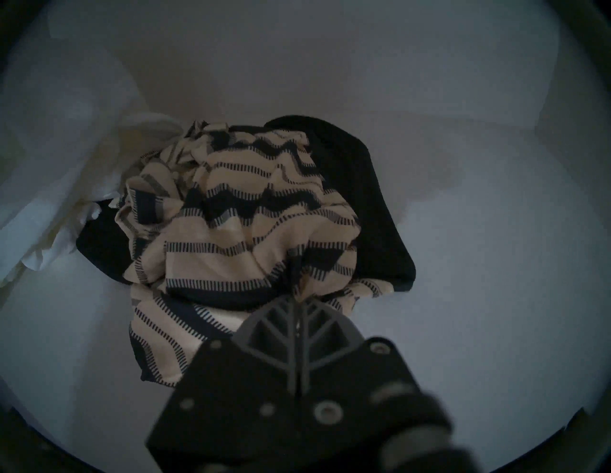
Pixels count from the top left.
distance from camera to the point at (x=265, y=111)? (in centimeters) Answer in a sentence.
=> The depth of the point at (x=265, y=111) is 40.9 cm.
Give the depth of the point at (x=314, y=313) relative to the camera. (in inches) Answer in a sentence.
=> Measured from the camera, the point at (x=314, y=313) is 4.0 in away.
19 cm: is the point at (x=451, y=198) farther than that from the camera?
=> yes
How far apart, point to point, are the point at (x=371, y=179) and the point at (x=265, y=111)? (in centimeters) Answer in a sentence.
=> The real-world distance between the point at (x=371, y=179) and the point at (x=265, y=111) is approximately 27.5 cm.
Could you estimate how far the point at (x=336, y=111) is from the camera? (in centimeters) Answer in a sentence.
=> The distance from the camera to the point at (x=336, y=111) is 39.5 cm.
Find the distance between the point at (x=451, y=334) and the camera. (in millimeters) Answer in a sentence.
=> The point at (x=451, y=334) has a depth from the camera of 153 mm.
